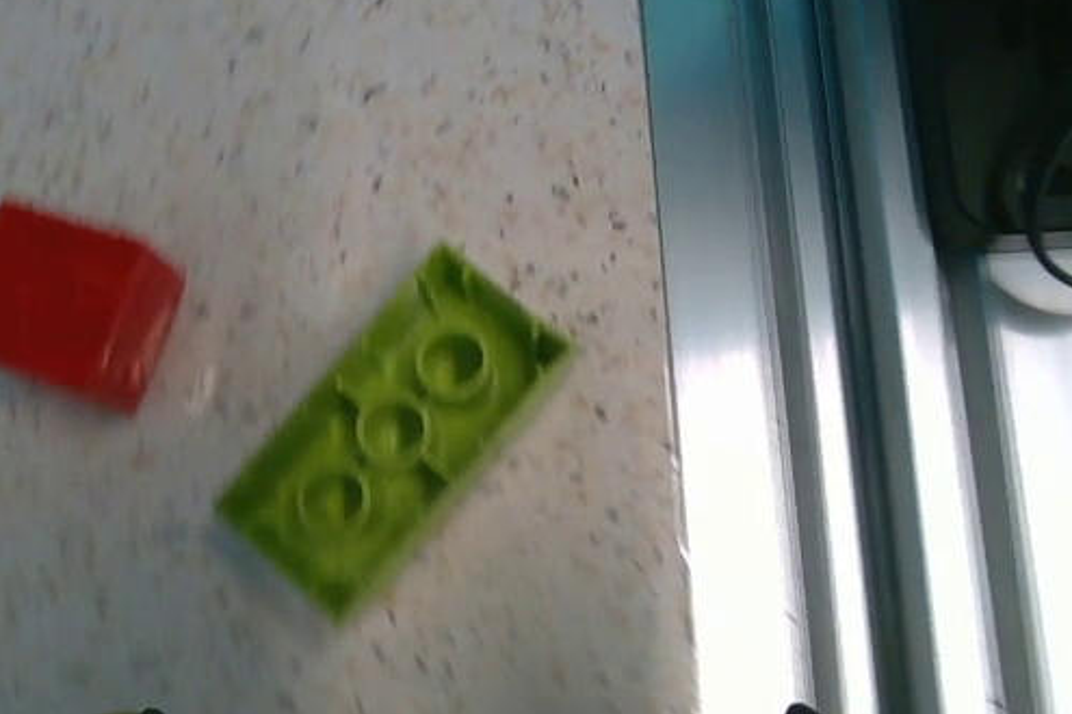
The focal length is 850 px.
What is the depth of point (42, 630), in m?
0.17
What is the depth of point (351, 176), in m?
0.18
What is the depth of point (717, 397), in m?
0.17
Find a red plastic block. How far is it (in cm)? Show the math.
Position in the image: (66, 303)
Endpoints: (38, 381), (97, 228)
Apparent size = sqrt((97 - 38)**2 + (381 - 228)**2) = 164 px
Real size ~ 3.1 cm
Distance from the camera = focal length * real size / apparent size = 850 * 3.1 / 164 = 16.1 cm
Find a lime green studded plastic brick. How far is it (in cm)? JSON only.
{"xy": [395, 444], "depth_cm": 15.1}
